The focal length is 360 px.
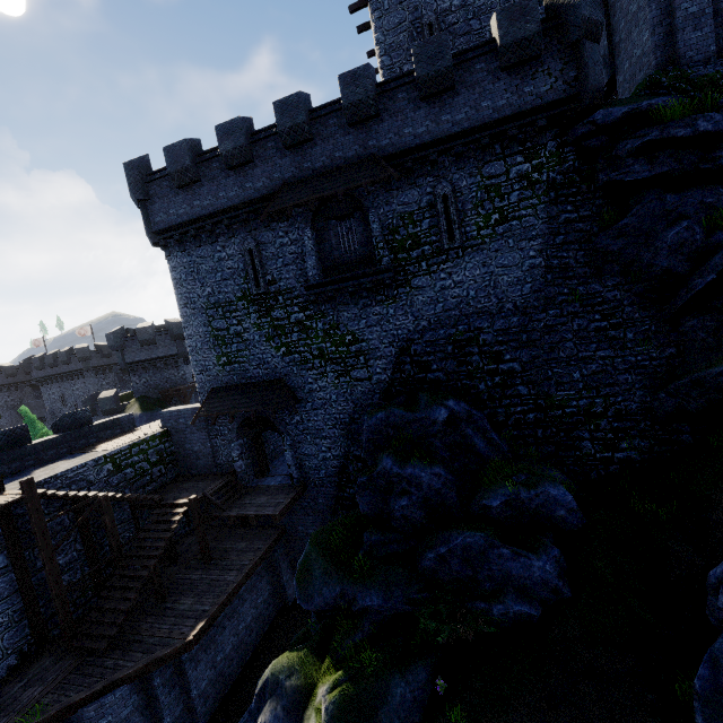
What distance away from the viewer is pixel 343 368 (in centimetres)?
1720

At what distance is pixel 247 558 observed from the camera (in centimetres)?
1683

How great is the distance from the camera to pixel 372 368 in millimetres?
16812

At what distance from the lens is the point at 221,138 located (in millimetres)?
16234

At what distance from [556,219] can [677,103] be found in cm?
435

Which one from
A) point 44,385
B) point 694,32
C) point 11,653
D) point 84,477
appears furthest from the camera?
point 44,385

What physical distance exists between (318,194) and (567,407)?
13.2 m

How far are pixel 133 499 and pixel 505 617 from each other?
1546 cm

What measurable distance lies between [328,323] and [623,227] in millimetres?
12025

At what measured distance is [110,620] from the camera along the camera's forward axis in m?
13.1

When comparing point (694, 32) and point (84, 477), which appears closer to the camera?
point (694, 32)

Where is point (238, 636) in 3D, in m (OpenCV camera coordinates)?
(-5.38, 12.07, 15.86)

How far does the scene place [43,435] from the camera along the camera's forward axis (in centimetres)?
3472

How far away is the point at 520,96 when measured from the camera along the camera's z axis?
13305 mm

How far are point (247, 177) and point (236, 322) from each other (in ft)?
22.4

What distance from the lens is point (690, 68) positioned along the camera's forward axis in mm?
11852

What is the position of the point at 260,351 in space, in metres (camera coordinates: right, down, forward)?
(-5.12, -0.49, 18.31)

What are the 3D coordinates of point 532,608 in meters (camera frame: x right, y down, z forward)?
(4.91, 7.08, 10.37)

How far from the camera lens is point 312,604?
13195mm

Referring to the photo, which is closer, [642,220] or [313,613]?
[642,220]

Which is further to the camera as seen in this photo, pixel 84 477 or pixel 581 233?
pixel 84 477

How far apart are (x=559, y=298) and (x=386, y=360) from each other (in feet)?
24.3

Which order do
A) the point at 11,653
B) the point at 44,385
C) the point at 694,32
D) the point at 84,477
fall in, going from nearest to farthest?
the point at 694,32, the point at 11,653, the point at 84,477, the point at 44,385
